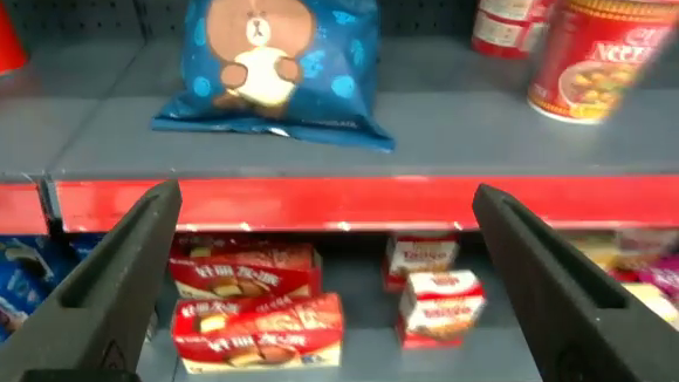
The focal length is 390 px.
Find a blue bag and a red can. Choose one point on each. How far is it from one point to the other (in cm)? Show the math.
Blue bag: at (279, 69), depth: about 29.4 cm
Red can: at (610, 33), depth: about 29.0 cm
Offset in the image plane: about 25.3 cm
Depth offset = 29.4 - 29.0 = 0.4 cm
Total distance = sqrt(offset in the image plane^2 + depth offset^2) = sqrt(25.3^2 + 0.4^2) = 25.3 cm
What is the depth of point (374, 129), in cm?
31.4
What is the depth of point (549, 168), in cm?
29.3
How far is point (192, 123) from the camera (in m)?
0.34
